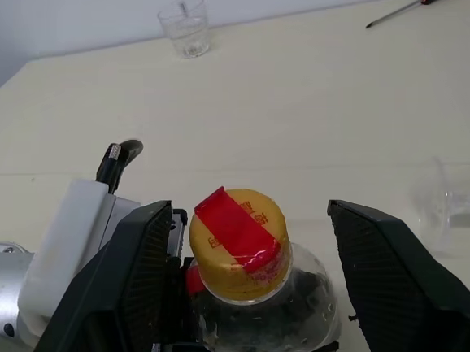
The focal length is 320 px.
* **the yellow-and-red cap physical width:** 1.1 inches
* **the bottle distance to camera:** 3.9 inches
